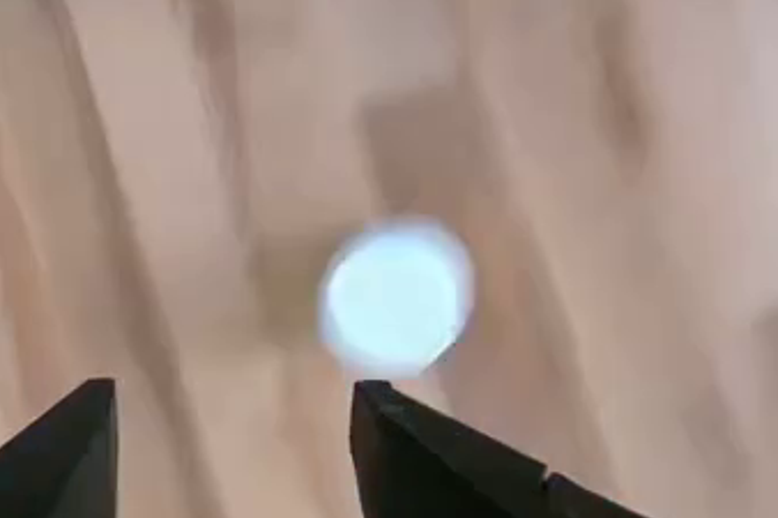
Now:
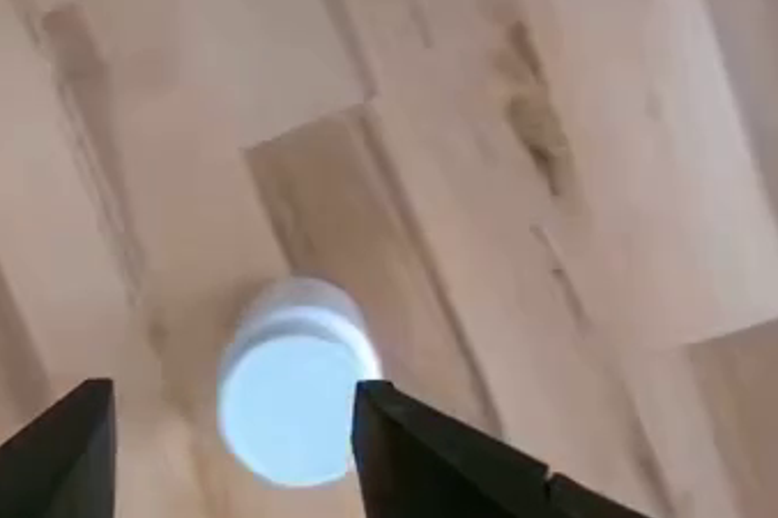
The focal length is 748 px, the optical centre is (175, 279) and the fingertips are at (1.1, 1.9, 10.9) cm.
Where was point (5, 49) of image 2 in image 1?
[149, 7]
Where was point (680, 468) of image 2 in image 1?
[747, 427]
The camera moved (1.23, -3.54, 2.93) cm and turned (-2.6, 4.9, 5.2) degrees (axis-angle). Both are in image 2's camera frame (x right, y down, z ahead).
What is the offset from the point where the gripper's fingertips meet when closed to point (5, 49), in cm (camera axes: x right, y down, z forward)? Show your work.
In image 1: (149, 7)
Lens distortion: small
With the camera's turn undone = (149, 7) rotated by (2.6, -4.9, -5.2) degrees = (57, -28)
Parallax in y = -28 - 49 = -77 px
Pixels from centre = -28 - 279 = -307 px
Depth = (focal length · move down - pixels from centre · move ahead) / parallax = (748 · (-3.54) - (-307) · 2.93) / (-77) = (-2647.92 - (-899.51)) / (-77) = -1748.41 / (-77) = 22.7 cm
Right of the camera = (x - centre x) · depth / focal length = (5 - 175) · 22.7 / 748 = -5.2 cm
Down from the camera = (y - centre y) · depth / focal length = (49 - 279) · 22.7 / 748 = -7.0 cm
From the fingertips = (right, down, depth) - fingertips = (-5.2, -7.0, 22.7) - (1.1, 1.9, 10.9) = (-6.3, -8.9, 11.8) cm
Between the fingers? no
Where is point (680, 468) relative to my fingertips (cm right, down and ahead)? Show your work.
In image 1: (747, 427)
Lens distortion: small
With the camera's turn undone = (747, 427) rotated by (2.6, -4.9, -5.2) degrees = (657, 338)
Parallax in y = 338 - 468 = -130 px
Pixels from centre = 338 - 279 = 59 px
Depth = (focal length · move down - pixels from centre · move ahead) / parallax = (748 · (-3.54) - 59 · 2.93) / (-130) = (-2647.92 - 172.87) / (-130) = -2820.79 / (-130) = 21.7 cm
Right of the camera ≈ 14.8 cm
Down from the camera ≈ 5.5 cm
From the fingertips = (right, down, depth) - fingertips = (14.8, 5.5, 21.7) - (1.1, 1.9, 10.9) = (13.7, 3.6, 10.8) cm
Between the fingers? no
